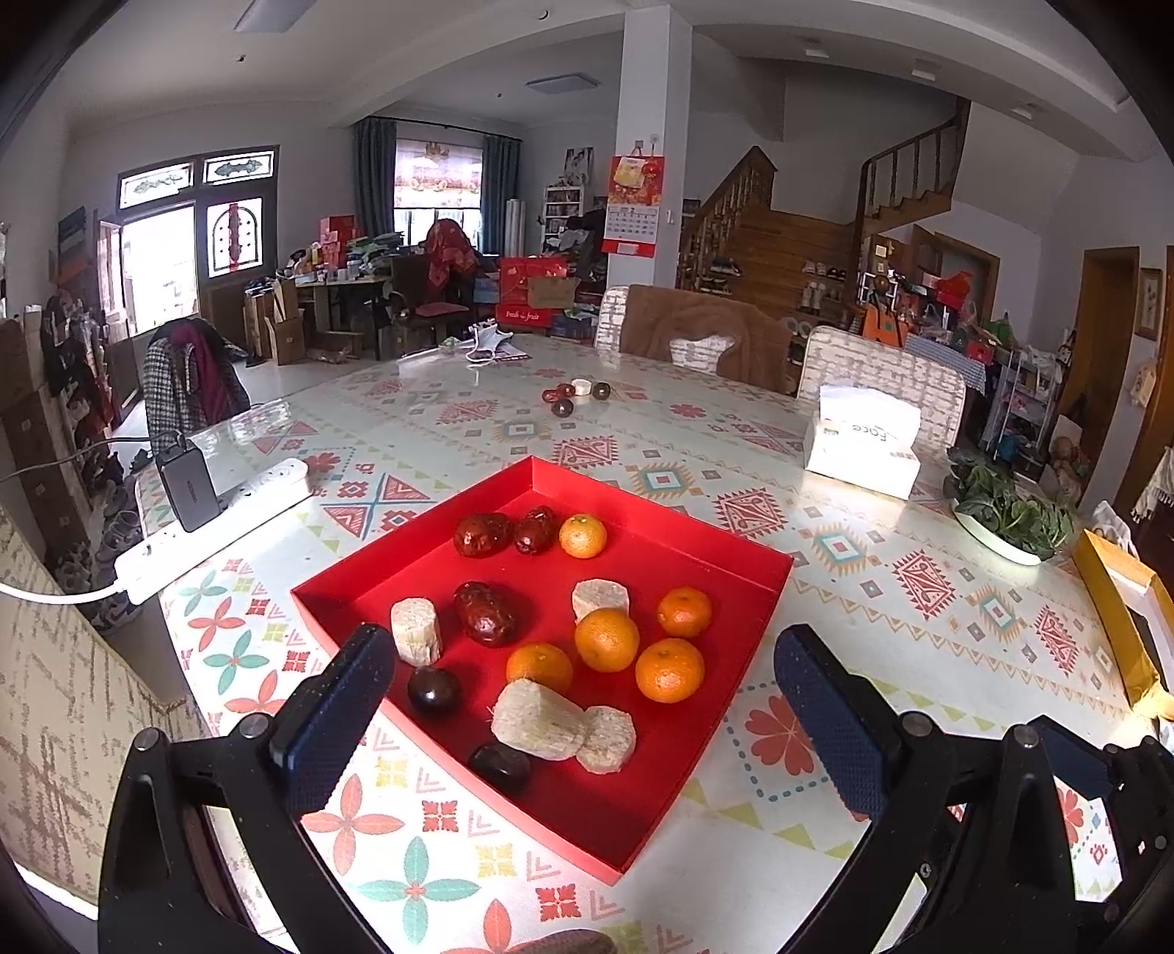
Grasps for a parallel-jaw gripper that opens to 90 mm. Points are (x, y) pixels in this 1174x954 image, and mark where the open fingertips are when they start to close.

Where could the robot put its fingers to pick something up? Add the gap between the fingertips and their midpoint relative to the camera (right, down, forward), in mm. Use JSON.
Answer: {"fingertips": [[442, 592], [547, 655]], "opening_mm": 85, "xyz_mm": [-58, 78, 264]}

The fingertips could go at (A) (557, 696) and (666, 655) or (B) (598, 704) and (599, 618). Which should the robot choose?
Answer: B

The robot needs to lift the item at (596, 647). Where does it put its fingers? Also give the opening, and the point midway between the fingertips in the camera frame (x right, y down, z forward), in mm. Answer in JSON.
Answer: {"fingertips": [[543, 660], [654, 634]], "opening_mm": 69, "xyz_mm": [9, 88, 252]}

